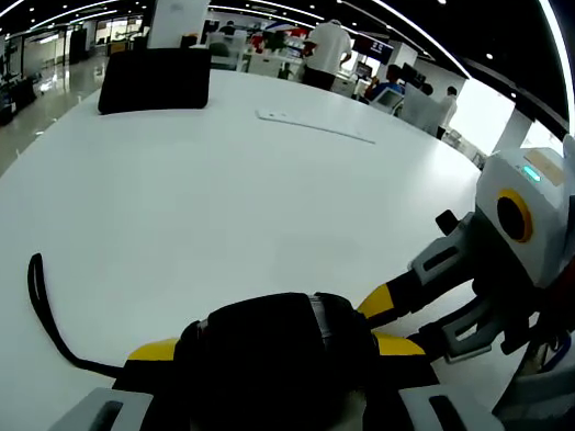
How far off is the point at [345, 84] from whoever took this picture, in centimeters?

359.0

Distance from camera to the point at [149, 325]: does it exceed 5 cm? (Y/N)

Y.

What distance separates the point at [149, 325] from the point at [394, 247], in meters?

0.247

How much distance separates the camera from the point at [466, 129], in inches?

165.8

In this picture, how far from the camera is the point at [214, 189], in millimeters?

232

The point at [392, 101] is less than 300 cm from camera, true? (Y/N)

Y.

